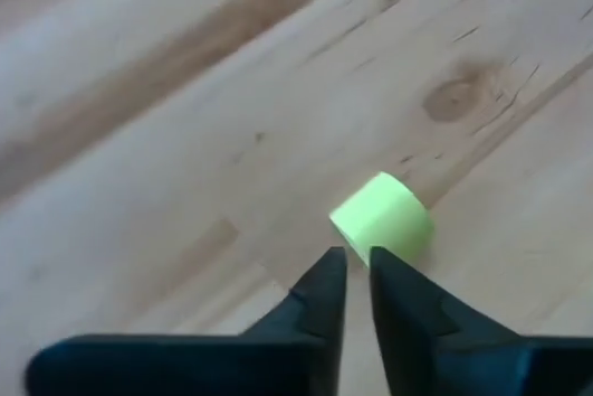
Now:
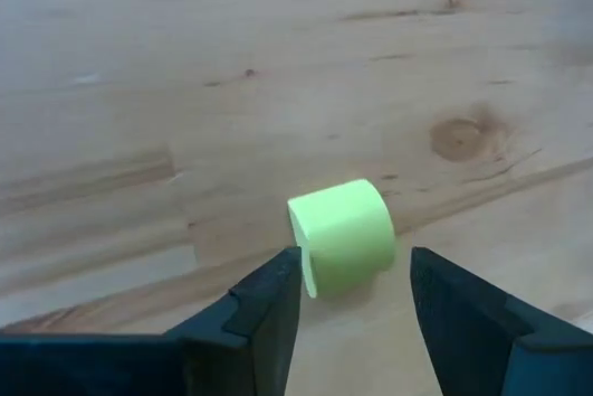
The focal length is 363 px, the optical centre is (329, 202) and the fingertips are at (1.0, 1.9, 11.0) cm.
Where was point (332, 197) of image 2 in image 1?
[362, 200]
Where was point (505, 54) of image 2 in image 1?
[459, 8]
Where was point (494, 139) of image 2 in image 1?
[486, 82]
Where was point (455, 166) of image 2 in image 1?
[459, 123]
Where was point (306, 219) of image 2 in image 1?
[349, 227]
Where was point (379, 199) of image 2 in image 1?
[400, 186]
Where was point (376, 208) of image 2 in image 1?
[401, 194]
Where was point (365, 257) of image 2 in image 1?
[405, 235]
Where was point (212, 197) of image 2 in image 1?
[271, 239]
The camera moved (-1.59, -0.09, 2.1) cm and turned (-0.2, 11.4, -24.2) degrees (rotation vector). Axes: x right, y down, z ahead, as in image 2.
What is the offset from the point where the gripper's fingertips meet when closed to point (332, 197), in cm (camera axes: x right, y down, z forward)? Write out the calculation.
Match in image 1: (362, 200)
Lens distortion: small
Without the rotation = (362, 200) rotated by (0.2, -11.4, 24.2) degrees = (290, 197)
Shift in x = 290 - 332 = -42 px
Pixels from centre = 290 - 329 = -39 px
Depth = (focal length * move right - pixels from centre * move ahead) / shift = (363 * (-1.59) - (-39) * 2.1) / (-42) = (-577.17 - (-81.9)) / (-42) = -495.27 / (-42) = 11.8 cm
Right of the camera = (x - centre x) * depth / focal length = (332 - 329) * 11.8 / 363 = 0.1 cm
Down from the camera = (y - centre y) * depth / focal length = (197 - 202) * 11.8 / 363 = -0.2 cm
From the fingertips = (right, down, depth) - fingertips = (0.1, -0.2, 11.8) - (1.0, 1.9, 11.0) = (-0.9, -2.1, 0.8) cm
Would closing now pinch that exact spot? maybe
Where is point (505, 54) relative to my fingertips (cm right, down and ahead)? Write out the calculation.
Match in image 1: (459, 8)
Lens distortion: small
Without the rotation = (459, 8) rotated by (0.2, -11.4, 24.2) degrees = (447, 71)
Shift in x = 447 - 505 = -58 px
Pixels from centre = 447 - 329 = 118 px
Depth = (focal length * move right - pixels from centre * move ahead) / shift = (363 * (-1.59) - 118 * 2.1) / (-58) = (-577.17 - 247.8) / (-58) = -824.97 / (-58) = 14.2 cm
Right of the camera ~ 7.0 cm
Down from the camera ~ -5.9 cm
From the fingertips = (right, down, depth) - fingertips = (7.0, -5.9, 14.2) - (1.0, 1.9, 11.0) = (6.0, -7.8, 3.2) cm
Would closing now pinch that exact spot? no
